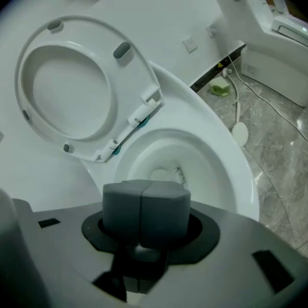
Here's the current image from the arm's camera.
### Relative to the camera, is the point at (95, 143) nearer than the point at (83, 118)? Answer yes or no.
No

### Tell me the distance between the point at (128, 106) and the point at (219, 108). Measure in mm. Just the number.
609

### Out of the point at (196, 155) and the point at (184, 108), which one is the farther away?
point at (196, 155)

